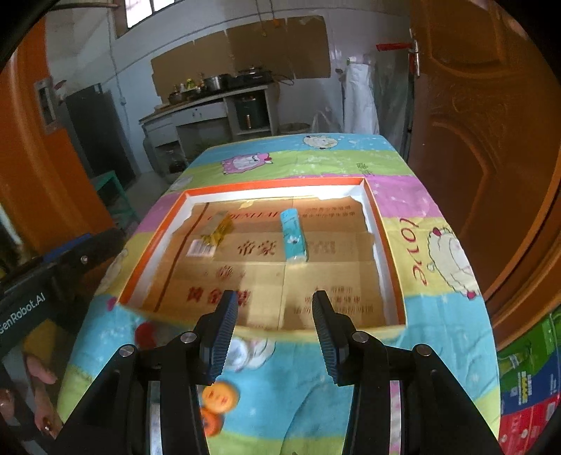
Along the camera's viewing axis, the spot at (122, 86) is 62.5 inches out.
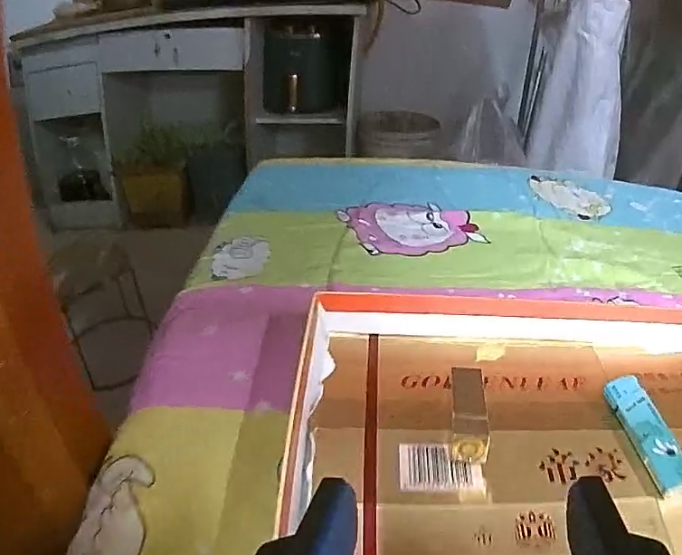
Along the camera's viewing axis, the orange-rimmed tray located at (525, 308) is 13.3 inches out.
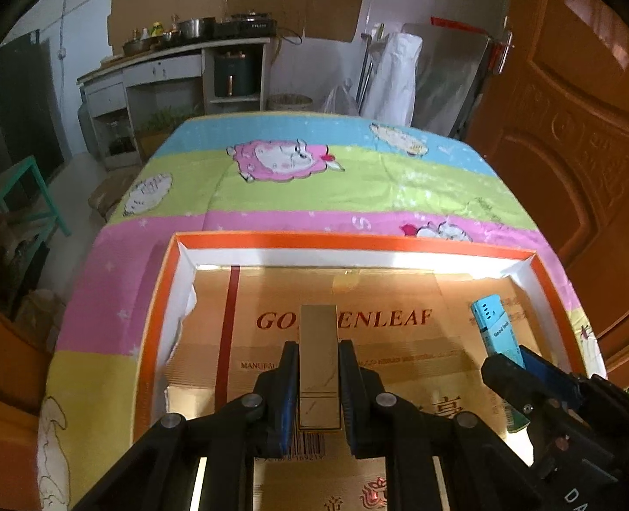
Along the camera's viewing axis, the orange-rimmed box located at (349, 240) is 6.6 inches out.
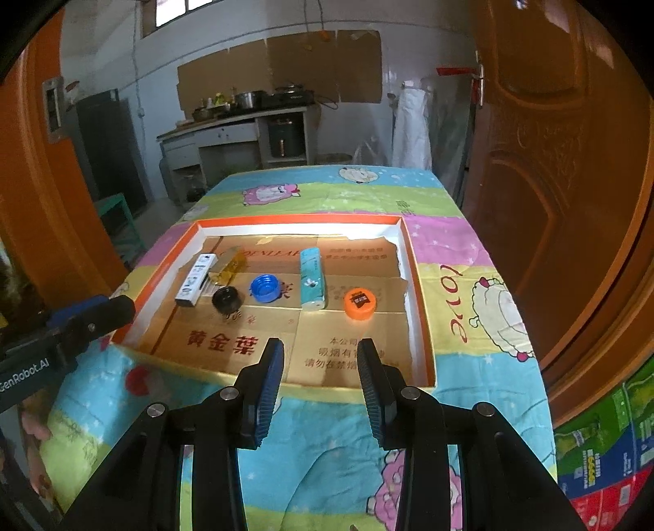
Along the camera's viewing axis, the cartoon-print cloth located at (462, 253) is 11.8 inches out.
